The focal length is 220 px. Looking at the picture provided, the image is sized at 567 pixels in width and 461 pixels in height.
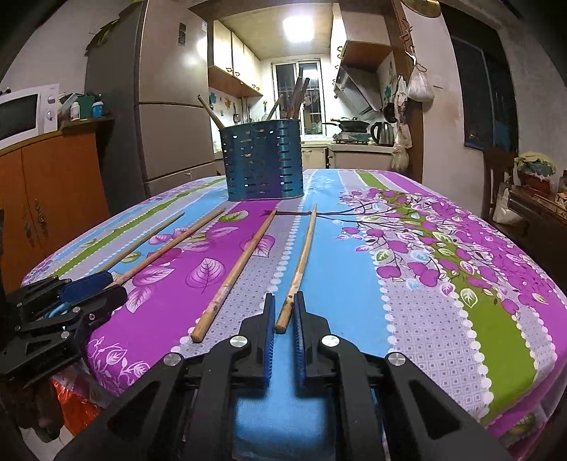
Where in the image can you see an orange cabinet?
[46, 184]

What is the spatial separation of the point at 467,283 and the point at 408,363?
118 millimetres

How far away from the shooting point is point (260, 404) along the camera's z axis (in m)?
0.075

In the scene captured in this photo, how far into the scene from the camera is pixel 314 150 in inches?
108.71

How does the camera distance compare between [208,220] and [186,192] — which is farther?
[186,192]

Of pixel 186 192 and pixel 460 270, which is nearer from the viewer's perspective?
pixel 460 270

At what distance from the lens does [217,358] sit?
6.9cm

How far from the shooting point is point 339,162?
1485mm

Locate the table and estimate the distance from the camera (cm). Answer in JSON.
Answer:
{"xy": [460, 283], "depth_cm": 12.5}

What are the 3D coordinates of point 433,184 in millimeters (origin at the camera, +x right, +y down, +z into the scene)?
(993, -377, 1145)

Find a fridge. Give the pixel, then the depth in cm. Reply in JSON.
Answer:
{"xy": [166, 124], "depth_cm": 79.4}

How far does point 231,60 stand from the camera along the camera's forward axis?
5.518 feet

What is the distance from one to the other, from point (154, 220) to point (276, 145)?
0.825 ft

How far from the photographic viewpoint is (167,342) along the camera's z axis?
10.8cm

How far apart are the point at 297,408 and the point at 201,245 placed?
0.195 meters

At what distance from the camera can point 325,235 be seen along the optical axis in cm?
22.8

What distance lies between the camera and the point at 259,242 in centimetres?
22.6

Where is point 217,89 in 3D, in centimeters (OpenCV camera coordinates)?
(-82.7, -194.9, 221.3)

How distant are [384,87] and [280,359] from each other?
2.250m
